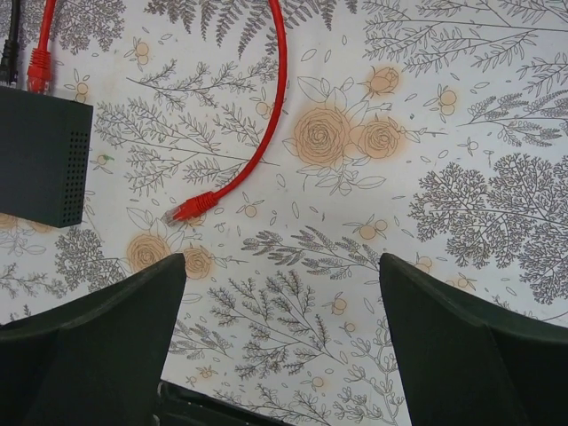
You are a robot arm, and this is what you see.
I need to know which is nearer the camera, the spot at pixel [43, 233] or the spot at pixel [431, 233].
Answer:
spot at pixel [431, 233]
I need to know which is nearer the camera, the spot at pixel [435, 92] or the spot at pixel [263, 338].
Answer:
spot at pixel [435, 92]
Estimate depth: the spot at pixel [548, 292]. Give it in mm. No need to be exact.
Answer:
240
